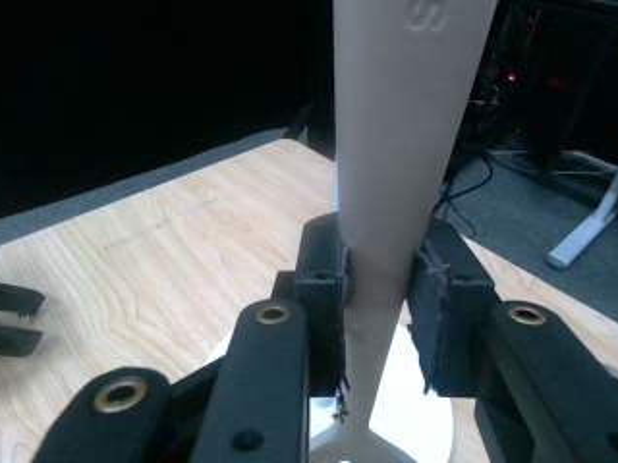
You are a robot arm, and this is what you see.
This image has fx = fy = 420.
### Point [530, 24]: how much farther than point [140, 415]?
1.66 m

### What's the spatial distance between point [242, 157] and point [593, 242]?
1.41 m

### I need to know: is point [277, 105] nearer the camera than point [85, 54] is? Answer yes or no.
no

